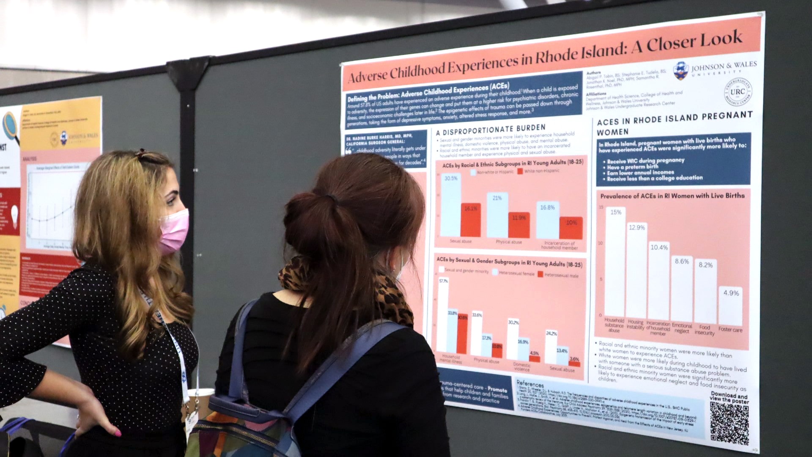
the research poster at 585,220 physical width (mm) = 1086
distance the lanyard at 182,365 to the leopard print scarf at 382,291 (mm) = 671
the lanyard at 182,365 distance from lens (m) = 1.881
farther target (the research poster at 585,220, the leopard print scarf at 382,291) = research poster
